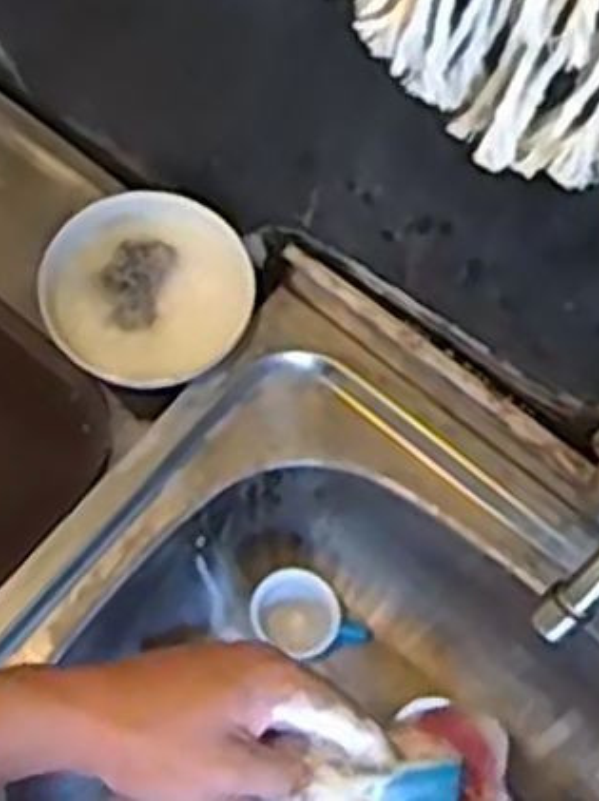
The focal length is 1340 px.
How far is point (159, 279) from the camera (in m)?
0.935
